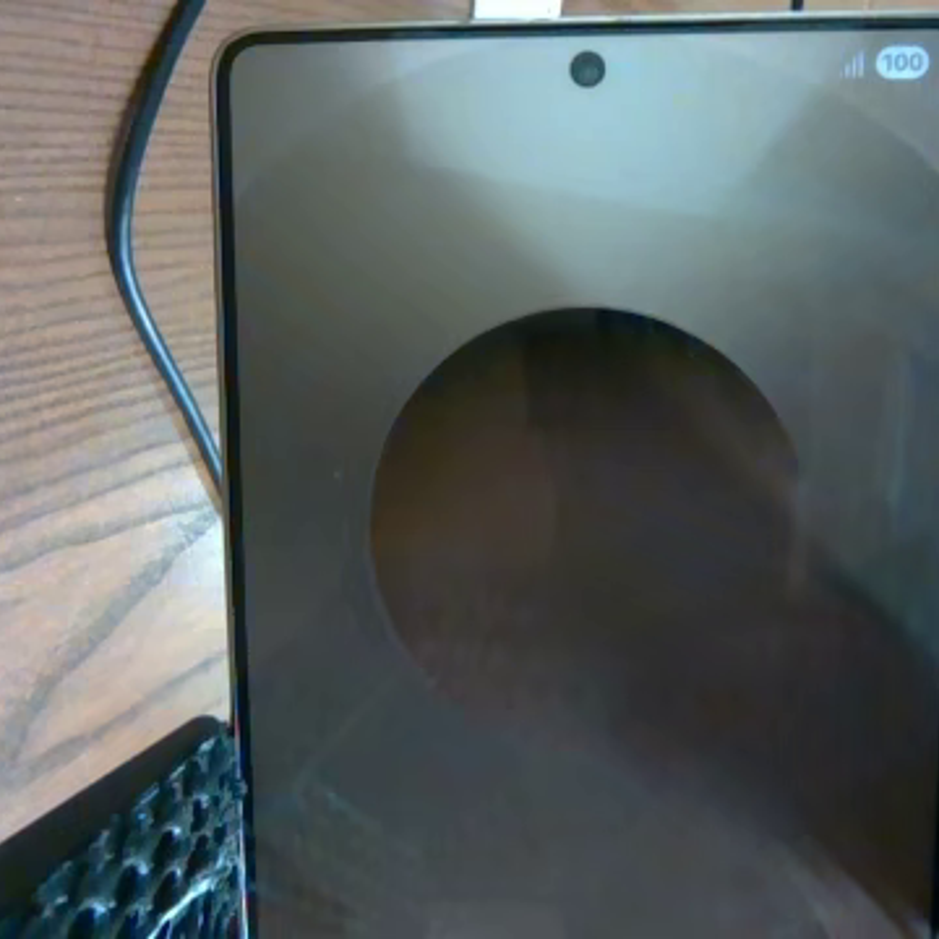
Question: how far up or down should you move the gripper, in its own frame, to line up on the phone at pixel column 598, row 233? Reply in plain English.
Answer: Go 5.7 cm up.

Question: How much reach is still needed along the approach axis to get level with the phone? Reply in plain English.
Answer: Roughly 1.4 cm ahead of the tips.

